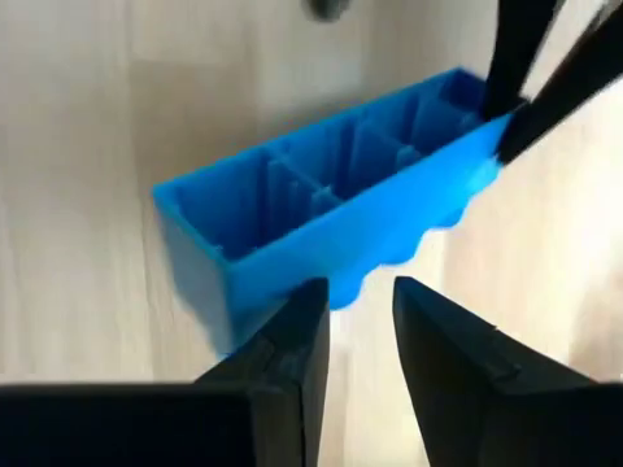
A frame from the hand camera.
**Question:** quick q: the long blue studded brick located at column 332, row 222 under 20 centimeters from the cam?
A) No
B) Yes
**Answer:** B

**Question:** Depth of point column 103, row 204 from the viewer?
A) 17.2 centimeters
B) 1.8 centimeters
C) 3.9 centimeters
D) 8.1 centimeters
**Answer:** A

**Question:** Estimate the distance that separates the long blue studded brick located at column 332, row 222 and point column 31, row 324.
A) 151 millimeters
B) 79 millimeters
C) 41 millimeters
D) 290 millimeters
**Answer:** A

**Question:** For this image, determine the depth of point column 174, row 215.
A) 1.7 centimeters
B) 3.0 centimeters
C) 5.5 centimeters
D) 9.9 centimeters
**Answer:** D

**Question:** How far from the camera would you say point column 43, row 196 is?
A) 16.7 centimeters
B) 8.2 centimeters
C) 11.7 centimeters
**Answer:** A

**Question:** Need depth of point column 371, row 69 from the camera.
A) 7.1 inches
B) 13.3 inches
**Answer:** A

